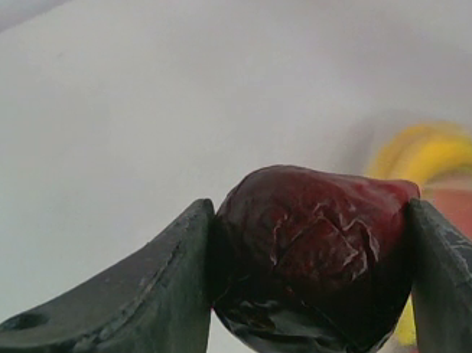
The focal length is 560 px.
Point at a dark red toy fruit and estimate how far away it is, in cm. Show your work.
Location: (309, 260)
Endpoints: (209, 257), (411, 284)
Apparent span = √((411 - 209)² + (284 - 257)²) = 204 px
Real span ≈ 4.4 cm
Distance from the camera = focal length × real span / apparent span = 560 × 4.4 / 204 = 12.1 cm
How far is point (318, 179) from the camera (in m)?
0.120
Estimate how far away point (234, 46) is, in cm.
55.9
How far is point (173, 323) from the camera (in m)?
0.098
